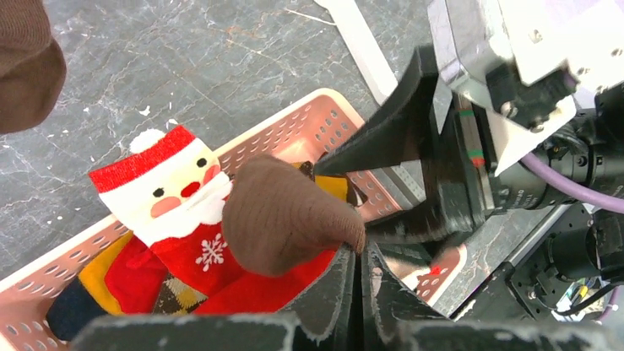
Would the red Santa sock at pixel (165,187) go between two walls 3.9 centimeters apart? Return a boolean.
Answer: false
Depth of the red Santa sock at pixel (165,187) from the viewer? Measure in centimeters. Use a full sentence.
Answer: The depth of the red Santa sock at pixel (165,187) is 25.3 centimeters.
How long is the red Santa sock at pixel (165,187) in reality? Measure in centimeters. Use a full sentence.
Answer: In the real world, the longest dimension of the red Santa sock at pixel (165,187) is about 11.6 centimeters.
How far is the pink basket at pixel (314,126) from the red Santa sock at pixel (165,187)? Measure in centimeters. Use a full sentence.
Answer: The Euclidean distance from the pink basket at pixel (314,126) to the red Santa sock at pixel (165,187) measures 16.4 centimeters.
